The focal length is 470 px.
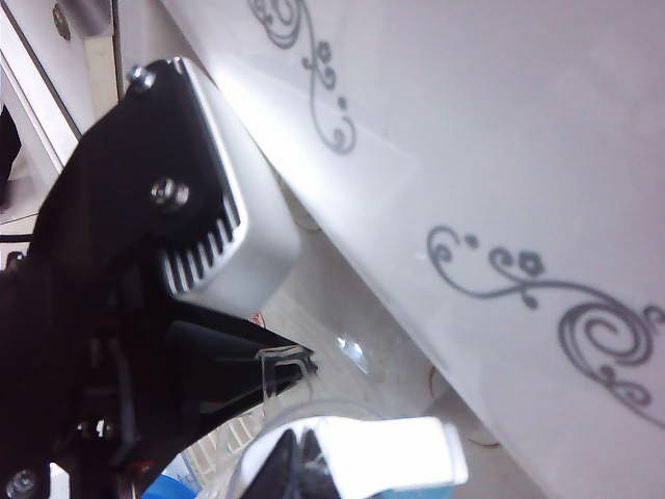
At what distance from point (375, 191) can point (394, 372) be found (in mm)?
115

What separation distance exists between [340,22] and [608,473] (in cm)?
9.3

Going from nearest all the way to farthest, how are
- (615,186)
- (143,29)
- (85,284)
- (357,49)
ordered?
(615,186), (357,49), (85,284), (143,29)

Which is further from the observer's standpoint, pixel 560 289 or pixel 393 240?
pixel 393 240

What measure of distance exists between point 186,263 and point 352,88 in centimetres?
4.7

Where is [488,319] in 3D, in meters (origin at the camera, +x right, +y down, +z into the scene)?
(0.028, 0.013, 0.087)

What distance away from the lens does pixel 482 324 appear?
0.089 meters

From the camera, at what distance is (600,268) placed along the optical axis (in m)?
0.068

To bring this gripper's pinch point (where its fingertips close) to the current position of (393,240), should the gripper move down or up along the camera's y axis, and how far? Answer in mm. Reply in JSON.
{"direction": "up", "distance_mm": 39}

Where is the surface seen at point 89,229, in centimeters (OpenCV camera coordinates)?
(-5.6, -0.4, 10.8)

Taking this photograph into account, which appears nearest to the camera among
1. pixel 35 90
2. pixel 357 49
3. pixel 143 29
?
pixel 357 49

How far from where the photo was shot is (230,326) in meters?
0.179

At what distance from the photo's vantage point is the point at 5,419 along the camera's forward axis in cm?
11.4

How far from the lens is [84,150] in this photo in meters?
0.117

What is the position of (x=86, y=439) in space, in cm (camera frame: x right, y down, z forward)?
(-7.0, 5.3, 13.1)

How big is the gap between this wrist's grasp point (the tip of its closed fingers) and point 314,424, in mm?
5

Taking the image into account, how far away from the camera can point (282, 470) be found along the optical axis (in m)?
0.084

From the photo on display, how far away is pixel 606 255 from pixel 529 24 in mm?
33

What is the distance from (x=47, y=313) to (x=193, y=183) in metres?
0.058

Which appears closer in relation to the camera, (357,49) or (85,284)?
(357,49)

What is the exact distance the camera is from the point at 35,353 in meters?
0.116

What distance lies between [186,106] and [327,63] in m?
0.034

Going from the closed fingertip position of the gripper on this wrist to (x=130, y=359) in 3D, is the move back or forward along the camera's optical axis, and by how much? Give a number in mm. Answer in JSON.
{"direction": "forward", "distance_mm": 44}

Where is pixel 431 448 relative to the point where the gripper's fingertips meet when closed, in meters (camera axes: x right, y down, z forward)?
(0.030, 0.008, 0.011)

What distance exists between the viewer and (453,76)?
0.074m

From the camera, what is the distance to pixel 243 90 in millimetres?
120

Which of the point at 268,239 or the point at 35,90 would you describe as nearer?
the point at 268,239
